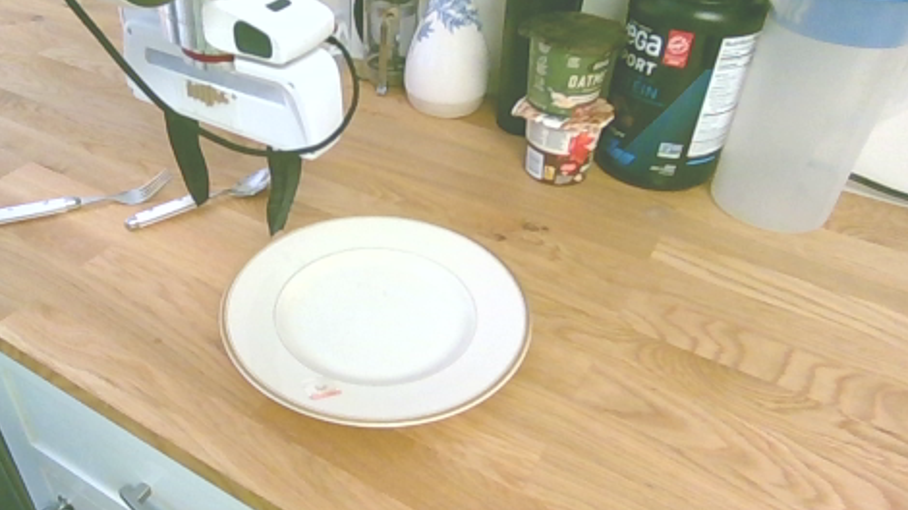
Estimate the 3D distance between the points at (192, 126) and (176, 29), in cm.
11.8
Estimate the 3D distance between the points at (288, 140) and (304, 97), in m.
0.05
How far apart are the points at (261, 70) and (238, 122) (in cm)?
6.5
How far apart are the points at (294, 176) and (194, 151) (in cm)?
9.8
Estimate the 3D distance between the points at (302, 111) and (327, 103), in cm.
2.1
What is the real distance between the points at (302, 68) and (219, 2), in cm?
7.1
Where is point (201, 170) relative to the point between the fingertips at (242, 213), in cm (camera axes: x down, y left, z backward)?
-3.8, 3.6, 0.5
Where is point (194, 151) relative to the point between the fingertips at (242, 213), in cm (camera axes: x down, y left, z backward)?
-5.2, 3.9, 2.3
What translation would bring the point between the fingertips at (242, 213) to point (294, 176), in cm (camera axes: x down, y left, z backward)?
-2.7, -5.0, 5.4
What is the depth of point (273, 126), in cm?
57.7
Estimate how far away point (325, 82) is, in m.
0.55
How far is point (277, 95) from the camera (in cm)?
56.1
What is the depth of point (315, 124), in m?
0.55
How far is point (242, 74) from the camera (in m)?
0.57
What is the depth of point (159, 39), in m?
0.59
